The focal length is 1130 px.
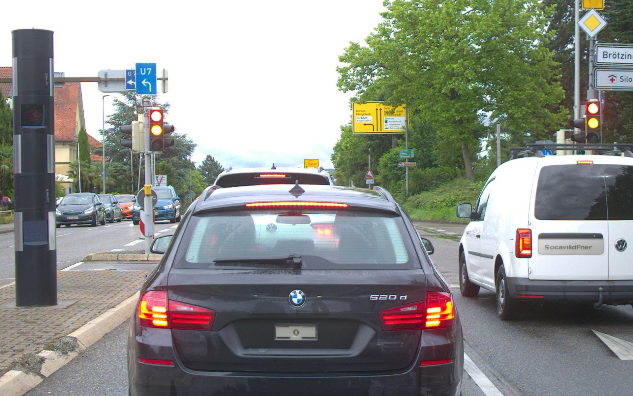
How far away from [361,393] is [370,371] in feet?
0.37

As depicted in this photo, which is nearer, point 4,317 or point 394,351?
point 394,351

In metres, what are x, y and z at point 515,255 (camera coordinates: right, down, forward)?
(2.15, 0.65, 12.09)

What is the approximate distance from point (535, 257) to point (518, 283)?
0.65m

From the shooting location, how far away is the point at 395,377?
543 cm

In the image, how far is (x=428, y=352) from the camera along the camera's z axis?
5.42m

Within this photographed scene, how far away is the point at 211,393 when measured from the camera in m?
5.36

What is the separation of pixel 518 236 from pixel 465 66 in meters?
40.3

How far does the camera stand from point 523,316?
470 inches

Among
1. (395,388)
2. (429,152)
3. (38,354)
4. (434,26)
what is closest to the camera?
(395,388)

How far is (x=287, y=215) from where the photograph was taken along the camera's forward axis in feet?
19.3

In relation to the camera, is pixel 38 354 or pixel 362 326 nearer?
pixel 362 326

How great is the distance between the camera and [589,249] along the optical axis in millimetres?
11676

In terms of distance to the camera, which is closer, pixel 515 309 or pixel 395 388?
pixel 395 388

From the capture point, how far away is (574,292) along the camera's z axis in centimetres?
1160

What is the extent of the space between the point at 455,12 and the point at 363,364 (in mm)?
47736

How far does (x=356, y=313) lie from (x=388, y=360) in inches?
10.7

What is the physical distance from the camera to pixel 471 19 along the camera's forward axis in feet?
180

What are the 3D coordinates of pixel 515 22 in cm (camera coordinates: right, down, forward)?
(959, -812, 5387)

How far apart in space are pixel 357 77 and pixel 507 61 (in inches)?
354

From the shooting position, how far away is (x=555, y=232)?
1167 cm

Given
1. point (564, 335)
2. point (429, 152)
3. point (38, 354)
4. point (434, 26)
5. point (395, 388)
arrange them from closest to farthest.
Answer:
point (395, 388)
point (38, 354)
point (564, 335)
point (434, 26)
point (429, 152)

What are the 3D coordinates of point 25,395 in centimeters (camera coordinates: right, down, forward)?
(-197, 136, 772)
